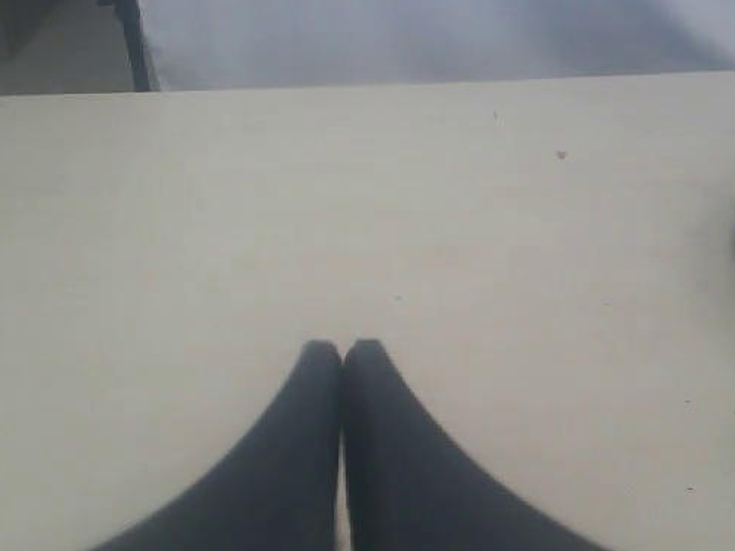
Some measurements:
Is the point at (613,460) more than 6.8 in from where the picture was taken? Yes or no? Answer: Yes.
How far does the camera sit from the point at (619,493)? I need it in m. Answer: The point at (619,493) sits about 0.325 m away.
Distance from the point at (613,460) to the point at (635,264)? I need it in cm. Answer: My estimate is 15.4 cm.
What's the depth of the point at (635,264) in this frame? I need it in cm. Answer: Roughly 45.2 cm.
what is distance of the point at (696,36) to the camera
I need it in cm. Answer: Close to 79.7 cm.
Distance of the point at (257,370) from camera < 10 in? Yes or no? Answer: No.
